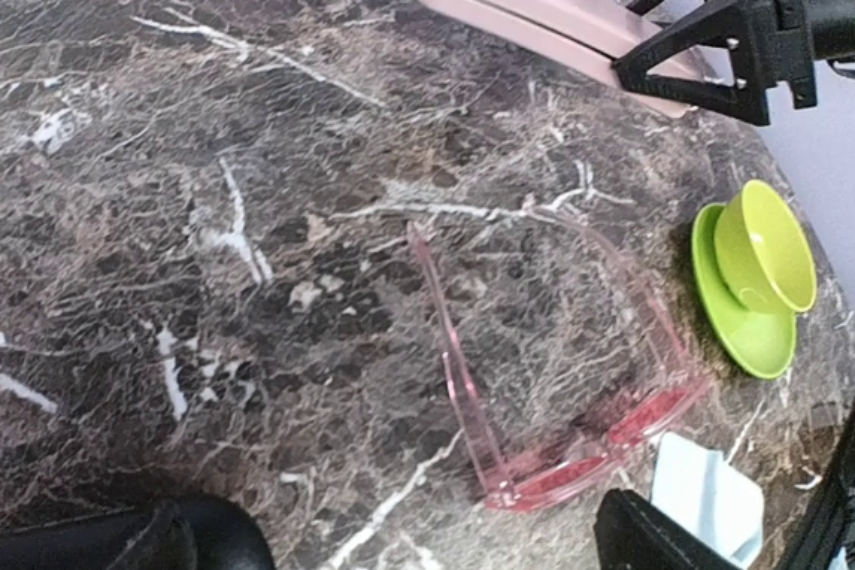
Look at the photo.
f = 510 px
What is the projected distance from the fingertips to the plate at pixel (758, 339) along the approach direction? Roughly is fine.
9 in
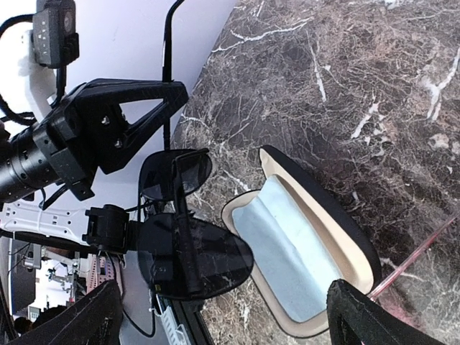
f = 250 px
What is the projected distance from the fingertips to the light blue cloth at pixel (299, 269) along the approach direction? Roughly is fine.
3 in
